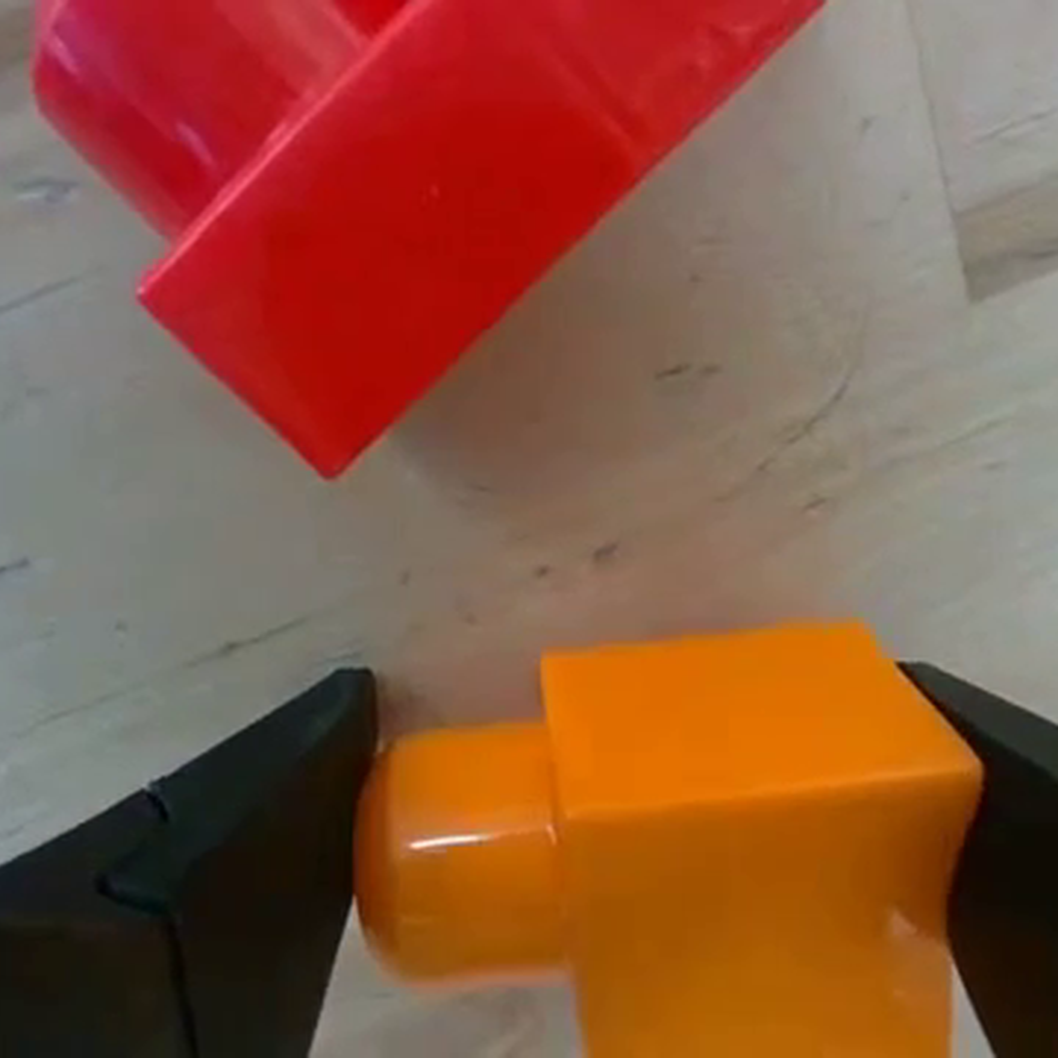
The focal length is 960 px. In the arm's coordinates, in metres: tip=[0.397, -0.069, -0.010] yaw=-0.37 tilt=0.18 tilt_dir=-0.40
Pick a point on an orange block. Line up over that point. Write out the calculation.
Orange block: at (733, 809)
Going straight down, the gripper lands at: (636, 704)
Gap right in the picture ≈ 0.001 m
Gap up in the picture ≈ 0.005 m (measured parallel to the ground, though from here the point appears below the landing spot)
Picture right, in the arm's axes = (cos(yaw), sin(yaw)) = (cos(-0.37), sin(-0.37)) = (0.932, -0.362)
Picture up, in the arm's axes = (-sin(yaw), cos(yaw)) = (0.362, 0.932)
Move = gap right * picture right + gap up * picture up = 0.001 * (0.932, -0.362) + 0.005 * (0.362, 0.932) = (0.003, 0.004) m
Target = tip + move = (0.397, -0.069) + (0.003, 0.004) = (0.400, -0.065) m
Length of the move = sqrt(0.003^2 + 0.004^2) = 0.005 m
Lined up already (within 0.02 m)? 0.005 < 0.02, so yes
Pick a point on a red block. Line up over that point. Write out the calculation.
Red block: at (439, 177)
Going straight down, the gripper lands at: (636, 704)
Gap right in the picture ≈ -0.022 m
Gap up in the picture ≈ 0.056 m
Picture right, in the arm's axes = (cos(yaw), sin(yaw)) = (cos(-0.37), sin(-0.37)) = (0.932, -0.362)
Picture up, in the arm's axes = (-sin(yaw), cos(yaw)) = (0.362, 0.932)
Move = gap right * picture right + gap up * picture up = -0.022 * (0.932, -0.362) + 0.056 * (0.362, 0.932) = (0.000, 0.060) m
Target = tip + move = (0.397, -0.069) + (0.000, 0.060) = (0.397, -0.009) m
Length of the move = sqrt(0.000^2 + 0.060^2) = 0.060 m
Lined up already (within 0.02 m)? 0.060 >= 0.02, so no
